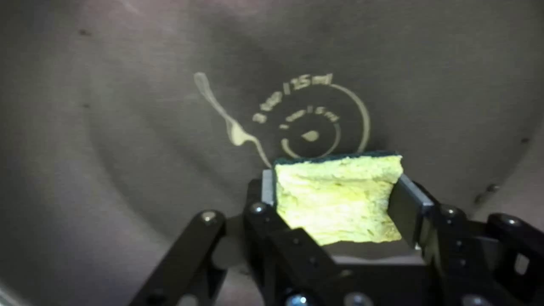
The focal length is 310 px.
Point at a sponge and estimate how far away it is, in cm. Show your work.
Location: (339, 200)
Edge pixels: (337, 158), (342, 241)
Size in pixels = sqrt((342 - 337)**2 + (241 - 158)**2) = 83 px
Real size ~ 4.3 cm
Distance from the camera = focal length * real size / size in pixels = 310 * 4.3 / 83 = 16.1 cm
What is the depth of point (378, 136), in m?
0.16
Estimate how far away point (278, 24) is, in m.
0.14
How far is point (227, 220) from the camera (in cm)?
12.1
